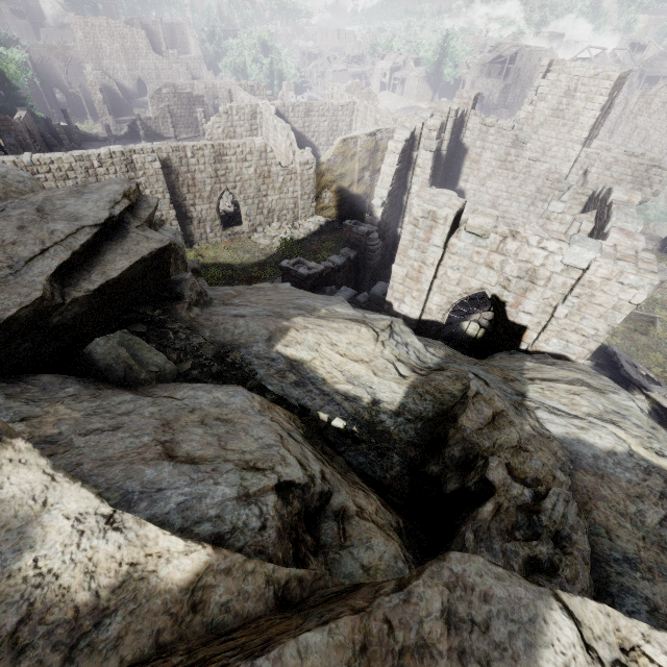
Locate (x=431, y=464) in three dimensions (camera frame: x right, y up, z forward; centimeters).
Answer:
(116, -154, 394)

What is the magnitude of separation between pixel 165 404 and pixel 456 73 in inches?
3868

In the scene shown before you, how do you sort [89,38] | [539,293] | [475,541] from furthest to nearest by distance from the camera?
[89,38] > [539,293] > [475,541]

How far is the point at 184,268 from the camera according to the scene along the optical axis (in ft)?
31.6

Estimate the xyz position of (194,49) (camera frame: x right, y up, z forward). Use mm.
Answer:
(-27274, 55671, 65375)

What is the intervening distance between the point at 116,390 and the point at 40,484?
6.58ft

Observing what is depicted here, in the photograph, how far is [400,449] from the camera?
4.44 m

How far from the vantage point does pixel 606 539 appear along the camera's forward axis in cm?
384

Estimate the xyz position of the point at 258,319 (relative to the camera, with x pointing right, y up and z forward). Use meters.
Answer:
(-1.39, 0.26, 6.20)

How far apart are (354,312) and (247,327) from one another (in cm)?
240

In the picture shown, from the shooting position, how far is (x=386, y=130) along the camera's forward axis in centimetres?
2489

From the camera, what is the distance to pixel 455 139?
79.2 ft

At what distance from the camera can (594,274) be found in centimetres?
790

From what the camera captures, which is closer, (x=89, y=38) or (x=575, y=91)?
(x=575, y=91)

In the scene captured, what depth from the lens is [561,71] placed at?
921 inches

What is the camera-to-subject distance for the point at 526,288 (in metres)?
9.22

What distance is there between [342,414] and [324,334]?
5.37 feet

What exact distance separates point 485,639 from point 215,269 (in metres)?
22.2

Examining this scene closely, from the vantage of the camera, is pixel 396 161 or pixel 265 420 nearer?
pixel 265 420

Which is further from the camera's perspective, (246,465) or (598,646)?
(246,465)

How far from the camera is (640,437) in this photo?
15.9ft

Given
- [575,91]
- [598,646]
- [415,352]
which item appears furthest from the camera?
[575,91]

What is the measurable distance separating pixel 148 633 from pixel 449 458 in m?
3.12
